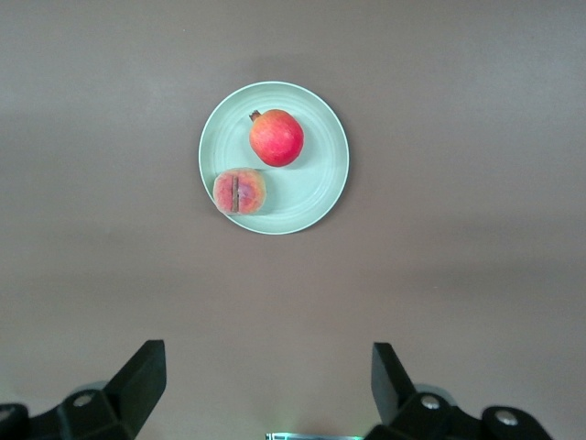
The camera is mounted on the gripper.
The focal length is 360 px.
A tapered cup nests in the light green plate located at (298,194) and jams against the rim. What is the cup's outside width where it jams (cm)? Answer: Approx. 21 centimeters.
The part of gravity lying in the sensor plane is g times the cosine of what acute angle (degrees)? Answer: Approx. 77°.
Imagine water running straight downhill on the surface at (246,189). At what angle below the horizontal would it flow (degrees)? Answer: Approx. 19°.
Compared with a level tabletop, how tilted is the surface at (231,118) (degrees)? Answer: Approx. 20°.
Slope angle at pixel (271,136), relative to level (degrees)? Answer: Approx. 10°.
